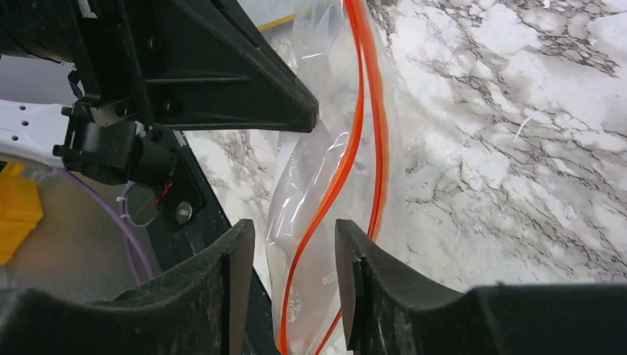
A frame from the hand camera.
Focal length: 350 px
Give the 3D distance separating the surface at (466, 6) and the surface at (462, 39). I need it in inches. Answer in JSON. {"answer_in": 1.5}
I need to know which of the surface at (7, 227) and the surface at (462, 39) is farther from the camera. Answer in JSON. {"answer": "surface at (7, 227)"}
How far would I have to move to get from the surface at (7, 227) to the surface at (133, 274) in a straight line? I need it in inches. Answer in JSON. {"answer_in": 13.2}
In three-dimensional space, how far apart are the surface at (527, 15) and the surface at (520, 277)? I need it in inches. Answer in JSON. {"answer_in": 9.4}
Need depth of the surface at (527, 15) from the camera. I need it in inches. Answer in JSON. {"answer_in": 12.8}
